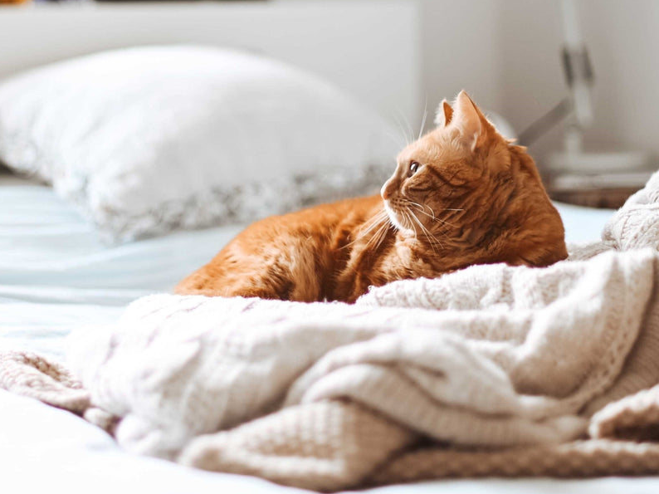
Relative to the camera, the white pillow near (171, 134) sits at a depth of 177 centimetres.
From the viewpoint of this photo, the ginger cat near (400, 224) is 121 centimetres away.
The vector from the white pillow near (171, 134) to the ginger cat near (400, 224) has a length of 64 centimetres.
